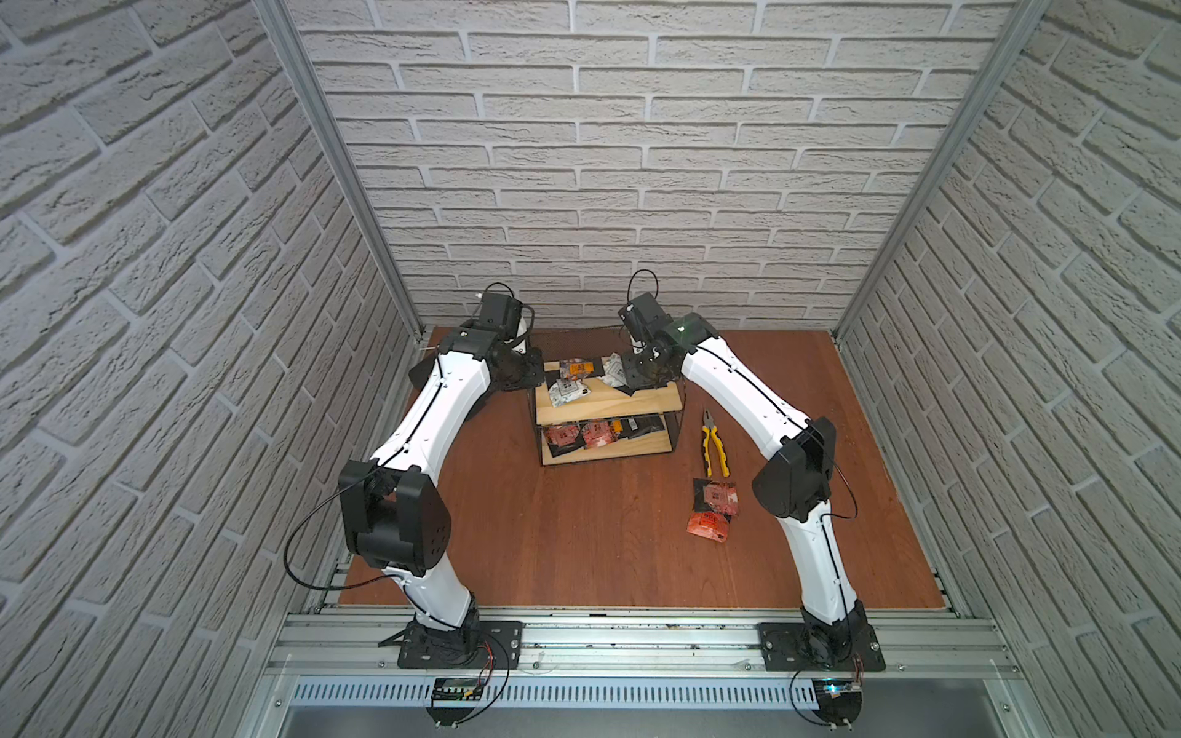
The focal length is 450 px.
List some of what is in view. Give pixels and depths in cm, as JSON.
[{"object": "aluminium mounting rail", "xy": [947, 648], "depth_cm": 77.3}, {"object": "black tea bag lower shelf", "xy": [632, 426], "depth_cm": 101.0}, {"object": "red tea bag lower shelf", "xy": [558, 435], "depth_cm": 99.4}]
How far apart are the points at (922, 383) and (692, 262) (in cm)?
56.8
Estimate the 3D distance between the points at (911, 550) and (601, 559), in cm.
60.4
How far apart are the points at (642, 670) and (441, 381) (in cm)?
58.1
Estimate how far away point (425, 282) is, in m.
1.150
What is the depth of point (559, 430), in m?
1.009
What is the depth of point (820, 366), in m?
1.164
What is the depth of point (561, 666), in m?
0.745
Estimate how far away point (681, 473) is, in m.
0.965
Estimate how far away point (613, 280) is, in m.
1.147
